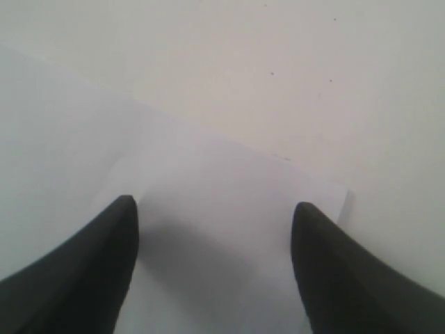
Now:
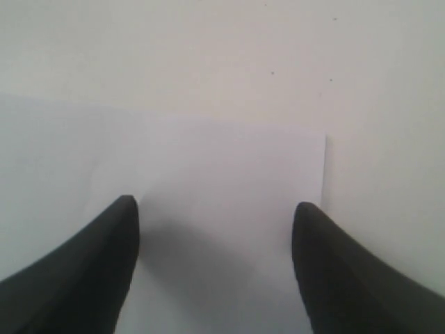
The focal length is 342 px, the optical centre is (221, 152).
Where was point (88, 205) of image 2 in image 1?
[89, 206]
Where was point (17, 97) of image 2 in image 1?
[18, 98]
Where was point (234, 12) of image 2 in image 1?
[234, 13]
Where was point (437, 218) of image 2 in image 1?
[437, 219]
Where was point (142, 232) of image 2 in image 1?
[141, 233]
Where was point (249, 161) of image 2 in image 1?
[249, 161]
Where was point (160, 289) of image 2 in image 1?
[160, 289]
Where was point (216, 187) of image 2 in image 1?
[216, 188]
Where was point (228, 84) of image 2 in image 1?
[228, 85]
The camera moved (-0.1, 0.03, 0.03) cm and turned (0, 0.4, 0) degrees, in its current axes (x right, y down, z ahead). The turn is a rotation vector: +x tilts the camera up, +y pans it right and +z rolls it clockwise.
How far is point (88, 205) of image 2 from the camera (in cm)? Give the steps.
In image 1: (89, 206)
Lens distortion: small
Corrected for the turn = (89, 206) rotated by (0, -0.4, 0) degrees = (86, 206)
Shift in x = 86 - 88 = -2 px, too small to triangulate
Depth ≈ 13.0 cm
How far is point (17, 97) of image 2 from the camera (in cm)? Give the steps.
In image 1: (18, 98)
Lens distortion: small
Corrected for the turn = (18, 98) rotated by (0, -0.4, 0) degrees = (15, 98)
Shift in x = 15 - 17 = -2 px, too small to triangulate
Depth ≈ 13.5 cm
